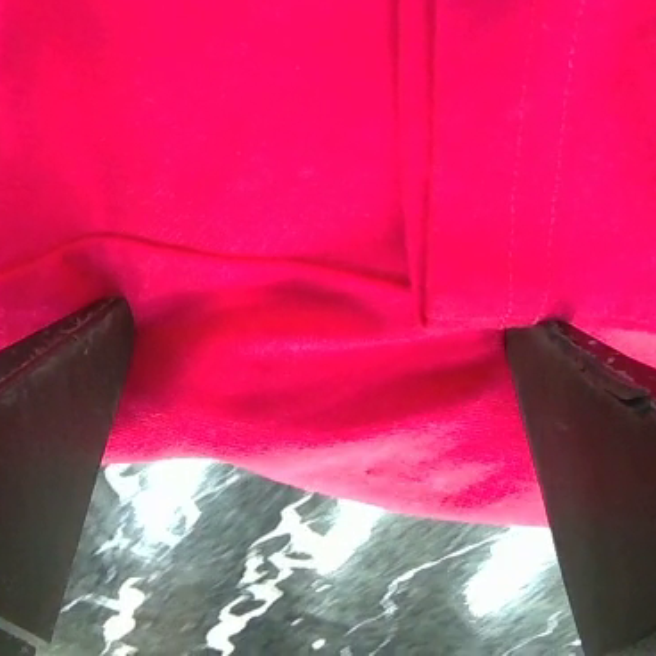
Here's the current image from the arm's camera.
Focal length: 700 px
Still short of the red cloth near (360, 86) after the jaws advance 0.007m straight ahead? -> yes
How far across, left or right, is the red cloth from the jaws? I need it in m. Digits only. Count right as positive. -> +0.009
